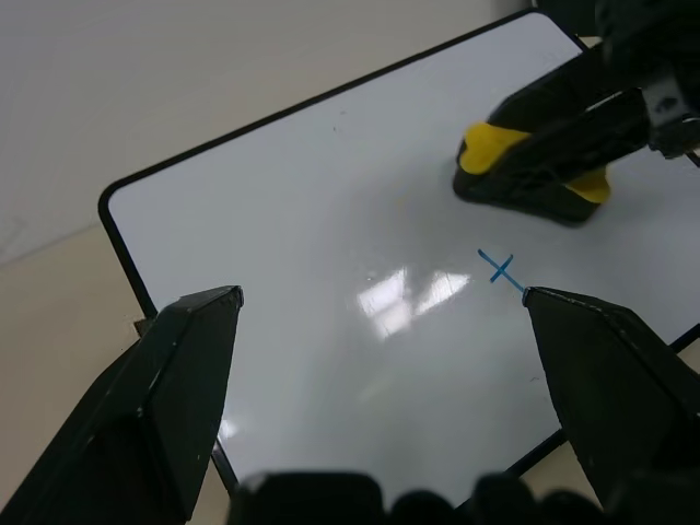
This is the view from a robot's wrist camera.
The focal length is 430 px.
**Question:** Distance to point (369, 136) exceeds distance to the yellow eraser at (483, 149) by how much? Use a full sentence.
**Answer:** From the viewpoint, point (369, 136) is farther than the yellow eraser at (483, 149) by approximately 3.7 centimeters.

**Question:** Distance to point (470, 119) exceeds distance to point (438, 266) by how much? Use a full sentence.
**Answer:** From the viewpoint, point (470, 119) is farther than point (438, 266) by approximately 3.4 centimeters.

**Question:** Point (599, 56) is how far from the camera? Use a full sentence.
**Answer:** The distance from the camera to point (599, 56) comes out to 17.1 centimeters.

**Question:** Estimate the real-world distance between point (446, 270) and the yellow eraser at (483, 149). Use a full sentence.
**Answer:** The straight-line distance between point (446, 270) and the yellow eraser at (483, 149) is 5.8 centimeters.

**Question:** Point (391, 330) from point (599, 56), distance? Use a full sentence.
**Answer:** Measured point to point, point (391, 330) and point (599, 56) are 14.1 centimeters apart.

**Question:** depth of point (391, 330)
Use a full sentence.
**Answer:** The range from the camera to point (391, 330) is 19.1 centimeters.

